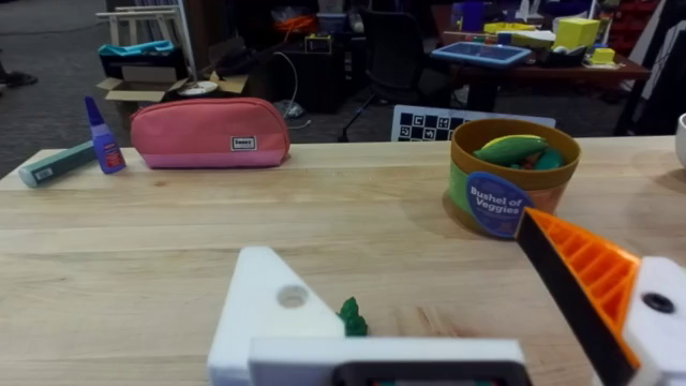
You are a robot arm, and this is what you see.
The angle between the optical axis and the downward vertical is 58 degrees.
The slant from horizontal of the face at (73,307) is 0 degrees.
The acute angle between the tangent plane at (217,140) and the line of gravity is 12 degrees.
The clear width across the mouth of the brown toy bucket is 13.2 centimetres.
